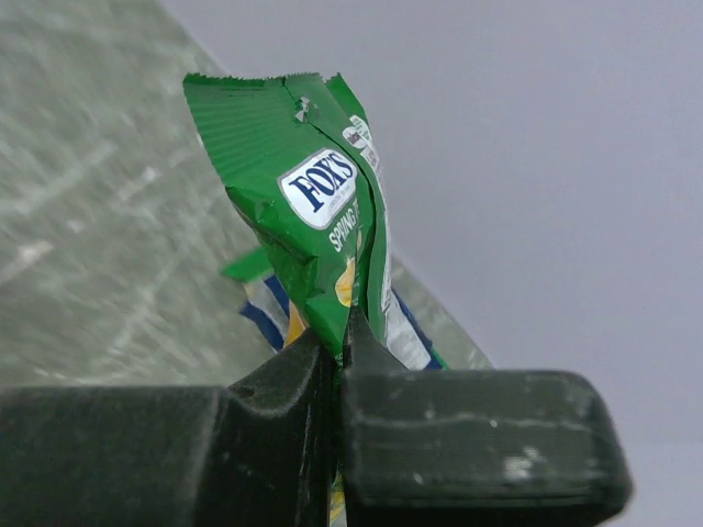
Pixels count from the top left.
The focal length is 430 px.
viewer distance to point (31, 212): 0.335 m
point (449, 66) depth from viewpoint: 0.392 m
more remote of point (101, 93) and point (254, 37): point (254, 37)
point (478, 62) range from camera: 0.379 m
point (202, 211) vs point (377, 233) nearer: point (377, 233)
